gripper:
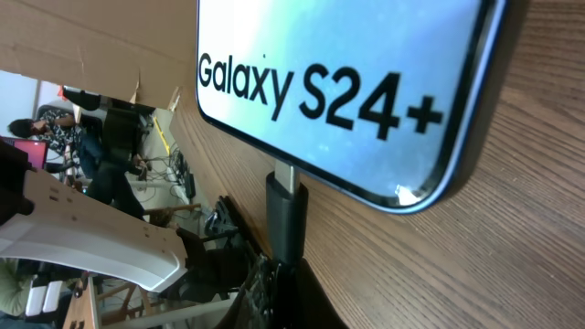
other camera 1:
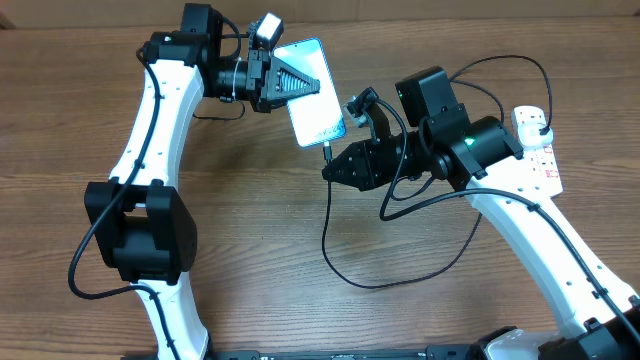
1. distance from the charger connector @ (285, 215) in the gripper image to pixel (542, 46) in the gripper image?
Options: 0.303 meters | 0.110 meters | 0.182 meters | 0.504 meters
0.303 meters
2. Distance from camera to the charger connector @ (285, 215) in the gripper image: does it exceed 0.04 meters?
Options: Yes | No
Yes
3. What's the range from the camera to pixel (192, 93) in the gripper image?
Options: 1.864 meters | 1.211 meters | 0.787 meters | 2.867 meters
0.787 meters
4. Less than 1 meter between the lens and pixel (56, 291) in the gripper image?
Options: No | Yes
No
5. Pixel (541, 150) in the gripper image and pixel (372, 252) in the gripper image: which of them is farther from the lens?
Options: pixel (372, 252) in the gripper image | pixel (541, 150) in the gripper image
pixel (372, 252) in the gripper image
